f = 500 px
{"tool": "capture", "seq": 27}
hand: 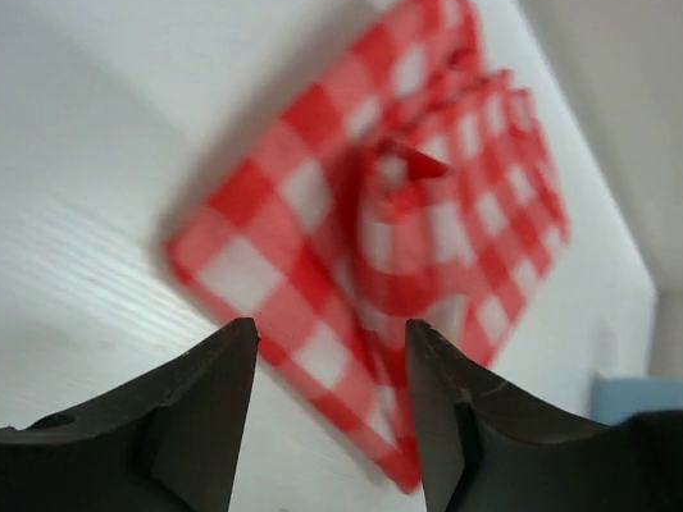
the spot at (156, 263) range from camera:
8.8 inches
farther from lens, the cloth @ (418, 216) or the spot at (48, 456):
the cloth @ (418, 216)
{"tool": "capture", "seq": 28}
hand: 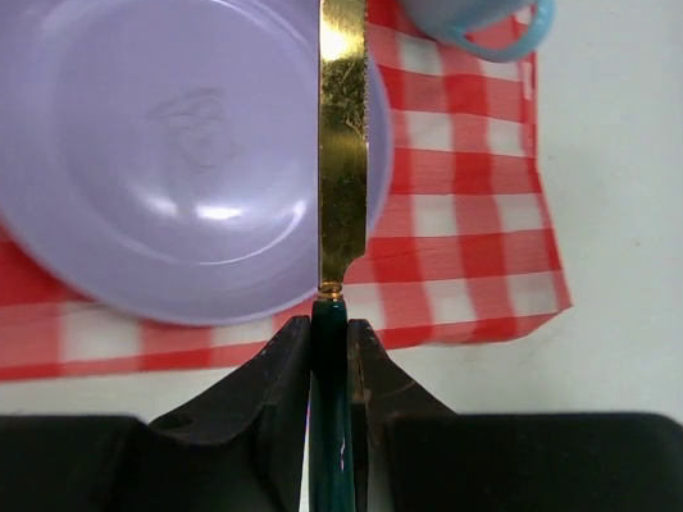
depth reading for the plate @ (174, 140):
10.0 inches
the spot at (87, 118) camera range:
9.3 inches
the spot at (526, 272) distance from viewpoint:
12.9 inches
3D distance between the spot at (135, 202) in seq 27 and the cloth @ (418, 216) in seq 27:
5.3 inches
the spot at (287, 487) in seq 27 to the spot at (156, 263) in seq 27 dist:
5.5 inches
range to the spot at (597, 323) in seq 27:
23.8 inches
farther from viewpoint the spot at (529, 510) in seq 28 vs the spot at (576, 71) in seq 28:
the spot at (576, 71) in seq 28
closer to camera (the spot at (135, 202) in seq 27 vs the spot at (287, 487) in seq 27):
the spot at (135, 202) in seq 27
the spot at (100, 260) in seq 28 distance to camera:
9.0 inches
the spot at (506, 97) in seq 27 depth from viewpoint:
16.7 inches
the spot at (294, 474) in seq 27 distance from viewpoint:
10.6 inches
